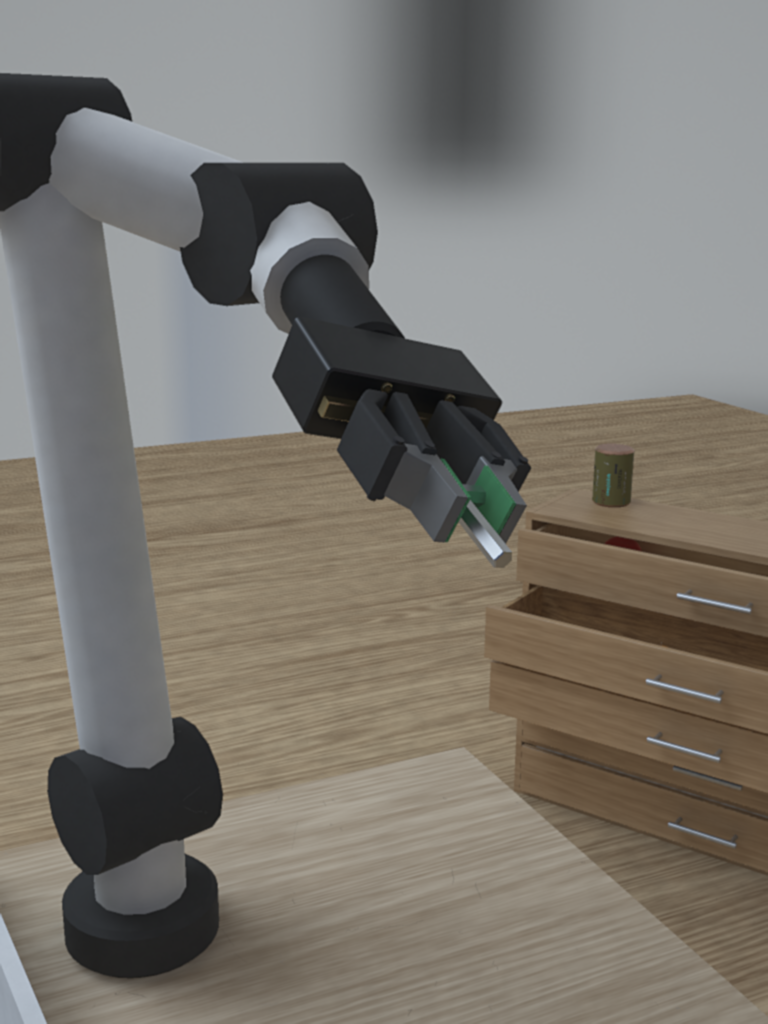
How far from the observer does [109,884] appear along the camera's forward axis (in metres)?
0.78

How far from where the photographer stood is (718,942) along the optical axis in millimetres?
1992

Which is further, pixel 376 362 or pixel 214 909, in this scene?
pixel 214 909

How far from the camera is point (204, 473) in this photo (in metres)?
4.82

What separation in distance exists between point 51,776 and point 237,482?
12.947 ft

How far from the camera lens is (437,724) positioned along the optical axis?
8.982 feet

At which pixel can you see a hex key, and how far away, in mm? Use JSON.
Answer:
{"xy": [483, 529], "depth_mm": 485}

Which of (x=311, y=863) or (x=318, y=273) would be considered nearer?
(x=318, y=273)

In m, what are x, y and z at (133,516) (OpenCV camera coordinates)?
(-0.154, 0.003, 0.746)

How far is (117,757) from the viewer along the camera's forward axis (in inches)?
29.64

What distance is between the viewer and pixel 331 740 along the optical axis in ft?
8.73

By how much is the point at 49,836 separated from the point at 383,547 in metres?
1.85

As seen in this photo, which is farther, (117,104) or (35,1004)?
(117,104)

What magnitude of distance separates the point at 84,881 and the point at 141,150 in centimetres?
47.6

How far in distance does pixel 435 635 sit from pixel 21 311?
2587 mm

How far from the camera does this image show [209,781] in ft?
2.56

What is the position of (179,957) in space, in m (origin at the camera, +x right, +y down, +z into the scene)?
(-0.131, 0.286, 0.777)

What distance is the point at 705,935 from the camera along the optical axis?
2.01 metres
